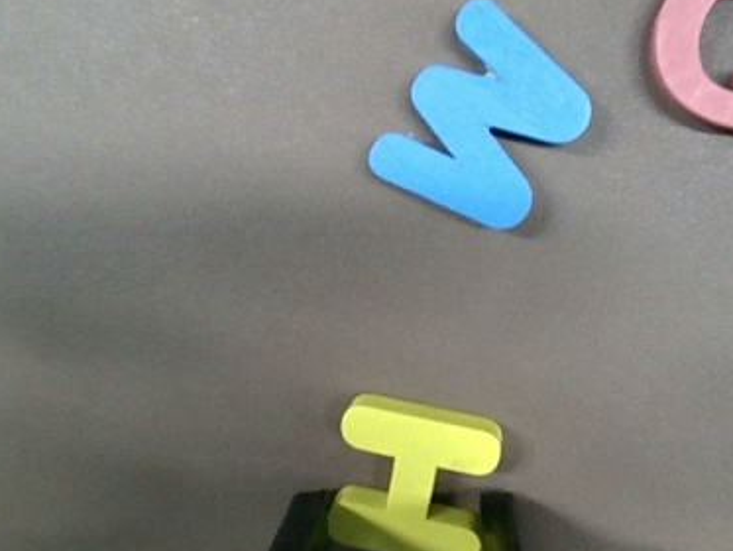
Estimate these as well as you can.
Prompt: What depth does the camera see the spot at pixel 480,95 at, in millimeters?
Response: ~140 mm.

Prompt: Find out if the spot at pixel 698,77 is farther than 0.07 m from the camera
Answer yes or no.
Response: Yes.

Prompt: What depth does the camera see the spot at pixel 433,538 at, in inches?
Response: ~5.8 in.

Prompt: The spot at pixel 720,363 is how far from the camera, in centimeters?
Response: ~14.2 cm.

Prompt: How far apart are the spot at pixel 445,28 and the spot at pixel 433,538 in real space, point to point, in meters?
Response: ~0.098 m.

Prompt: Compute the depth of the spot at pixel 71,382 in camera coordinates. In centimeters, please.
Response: ~17.2 cm.

